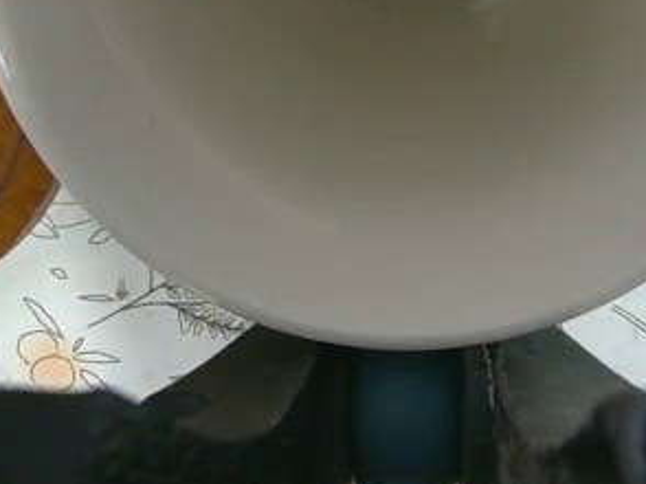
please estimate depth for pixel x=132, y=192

89 mm or so.

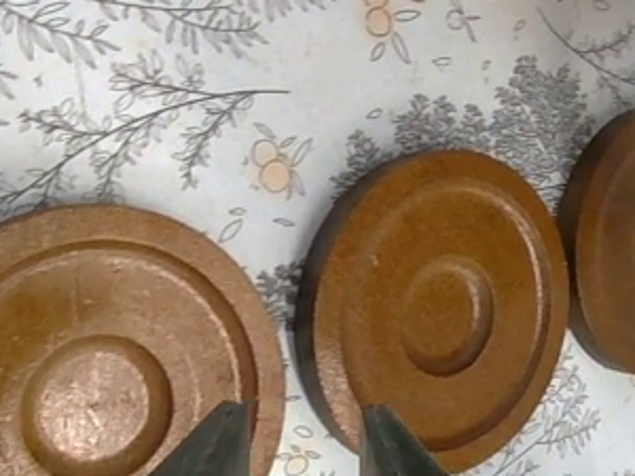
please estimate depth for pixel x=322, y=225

254 mm or so.

